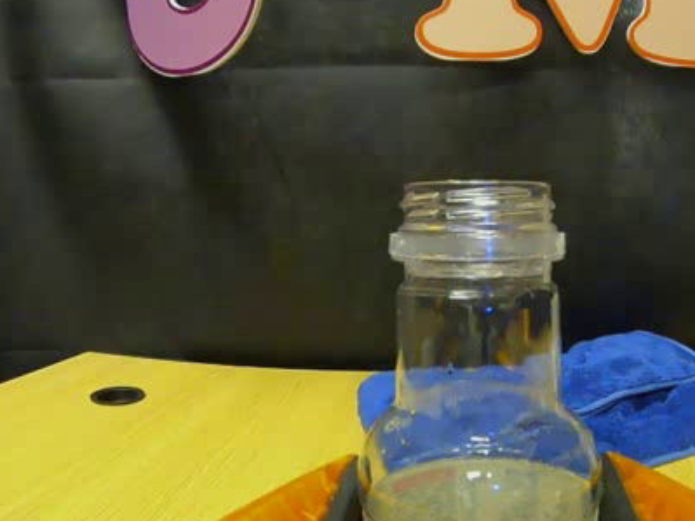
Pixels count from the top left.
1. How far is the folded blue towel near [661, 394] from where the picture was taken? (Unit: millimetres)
Roughly 377 millimetres from the viewpoint.
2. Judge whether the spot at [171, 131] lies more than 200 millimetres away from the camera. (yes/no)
yes
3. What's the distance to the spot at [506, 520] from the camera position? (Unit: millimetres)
Its depth is about 97 millimetres.
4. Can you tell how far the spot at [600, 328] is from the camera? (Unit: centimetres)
Somewhere near 48.3 centimetres.
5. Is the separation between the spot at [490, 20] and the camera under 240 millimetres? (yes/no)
no
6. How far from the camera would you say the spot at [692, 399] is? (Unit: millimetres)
Somewhere near 354 millimetres.
